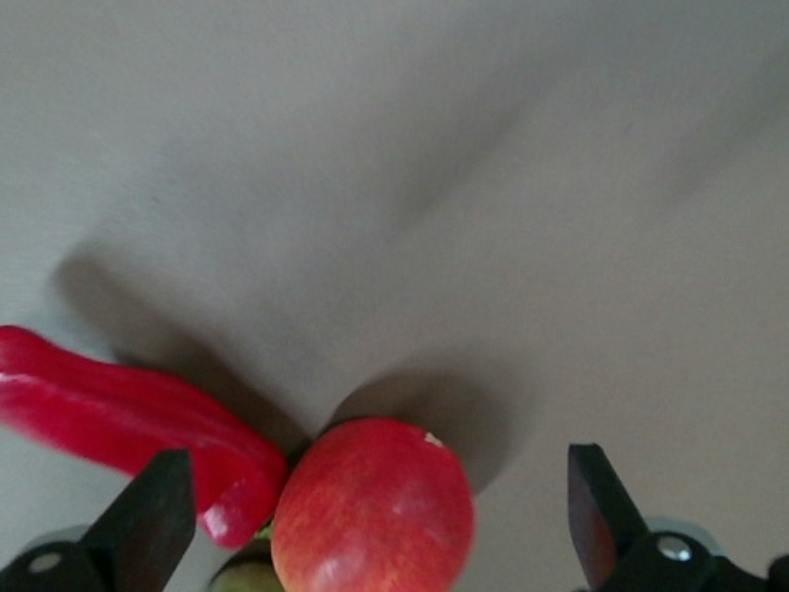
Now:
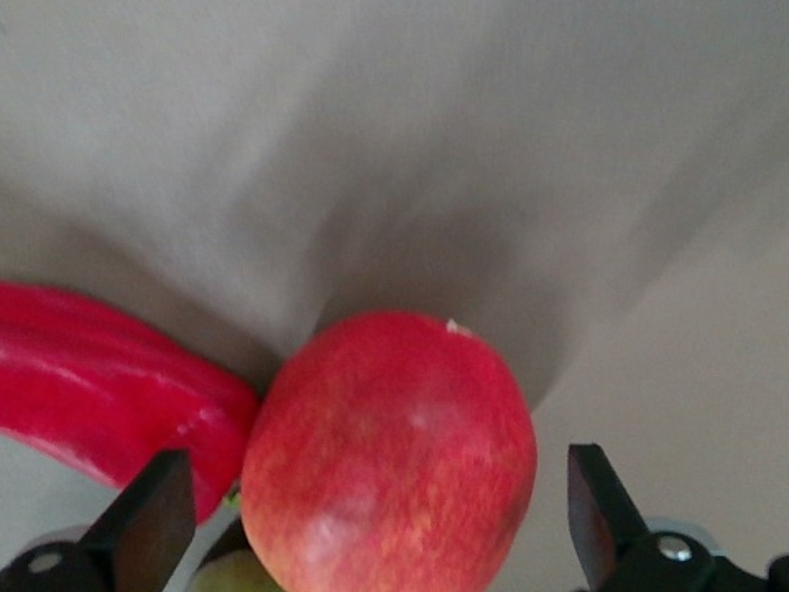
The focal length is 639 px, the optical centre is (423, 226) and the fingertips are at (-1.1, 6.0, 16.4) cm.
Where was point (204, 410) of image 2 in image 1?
[253, 472]
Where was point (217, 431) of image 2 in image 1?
[260, 487]
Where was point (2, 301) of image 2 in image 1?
[128, 383]
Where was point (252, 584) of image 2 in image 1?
[263, 591]
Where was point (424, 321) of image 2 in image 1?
[411, 432]
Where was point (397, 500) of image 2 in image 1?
[378, 560]
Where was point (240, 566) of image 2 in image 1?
[253, 574]
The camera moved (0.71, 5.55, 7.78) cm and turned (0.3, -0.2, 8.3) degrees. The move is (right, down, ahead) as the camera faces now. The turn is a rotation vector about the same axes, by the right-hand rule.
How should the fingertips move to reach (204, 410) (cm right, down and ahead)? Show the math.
In image 1: (253, 472)
Lens distortion: small
With the camera's turn undone = (253, 472) rotated by (-0.3, 0.2, -8.3) degrees = (293, 497)
Disparity in x = 293 - 204 = 89 px
Pixels from centre = 293 - 423 = -130 px
Depth = (focal length * move right - pixels from centre * move ahead) / disparity = (639 * 0.71 - (-130) * 7.78) / 89 = (453.69 - (-1011.4)) / 89 = 1465.09 / 89 = 16.5 cm
Right of the camera = (x - centre x) * depth / focal length = (204 - 423) * 16.5 / 639 = -5.7 cm
Down from the camera = (y - centre y) * depth / focal length = (410 - 226) * 16.5 / 639 = 4.8 cm
Offset = (right, down, depth) - fingertips = (-5.7, 4.8, 16.5) - (-1.1, 6.0, 16.4) = (-4.6, -1.2, 0.1) cm
Between the fingers? maybe
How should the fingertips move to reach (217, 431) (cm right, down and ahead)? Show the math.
In image 1: (260, 487)
Lens distortion: small
With the camera's turn undone = (260, 487) rotated by (-0.3, 0.2, -8.3) degrees = (302, 511)
Disparity in x = 302 - 217 = 85 px
Pixels from centre = 302 - 423 = -121 px
Depth = (focal length * move right - pixels from centre * move ahead) / disparity = (639 * 0.71 - (-121) * 7.78) / 85 = (453.69 - (-941.38)) / 85 = 1395.07 / 85 = 16.4 cm
Right of the camera = (x - centre x) * depth / focal length = (217 - 423) * 16.4 / 639 = -5.3 cm
Down from the camera = (y - centre y) * depth / focal length = (431 - 226) * 16.4 / 639 = 5.3 cm
Offset = (right, down, depth) - fingertips = (-5.3, 5.3, 16.4) - (-1.1, 6.0, 16.4) = (-4.2, -0.7, 0.0) cm
Between the fingers? maybe
